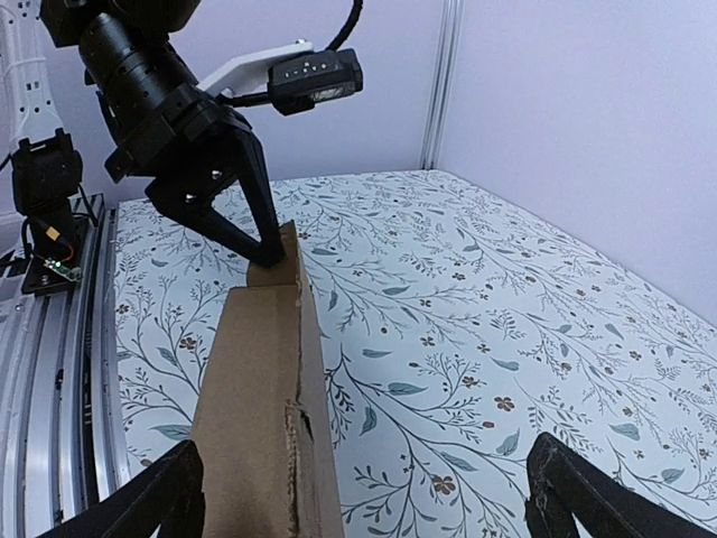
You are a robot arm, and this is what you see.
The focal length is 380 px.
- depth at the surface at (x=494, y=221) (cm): 63.7
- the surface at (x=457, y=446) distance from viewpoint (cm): 24.6
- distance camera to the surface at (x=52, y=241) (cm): 33.2
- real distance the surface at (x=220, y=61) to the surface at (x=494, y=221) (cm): 56.0
